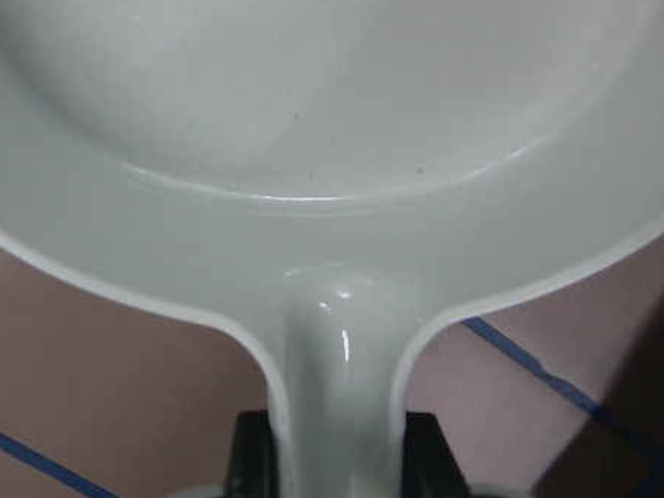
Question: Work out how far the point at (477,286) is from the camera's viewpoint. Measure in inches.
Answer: ~6.8 in.

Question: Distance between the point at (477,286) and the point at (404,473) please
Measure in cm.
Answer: ~4.8 cm.

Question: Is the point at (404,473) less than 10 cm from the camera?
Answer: Nope.

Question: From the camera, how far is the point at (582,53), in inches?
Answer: ~8.3 in.

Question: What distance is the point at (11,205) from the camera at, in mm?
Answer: ~164 mm.

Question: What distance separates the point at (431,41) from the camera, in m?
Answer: ~0.211 m.

